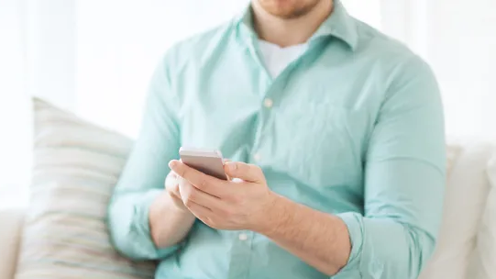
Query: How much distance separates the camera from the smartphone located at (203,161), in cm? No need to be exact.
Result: 160 cm
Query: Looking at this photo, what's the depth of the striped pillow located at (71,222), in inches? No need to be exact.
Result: 78 in
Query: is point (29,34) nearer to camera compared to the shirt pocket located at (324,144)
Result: no
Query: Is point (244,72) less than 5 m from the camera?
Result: yes
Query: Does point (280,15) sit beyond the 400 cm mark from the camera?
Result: no
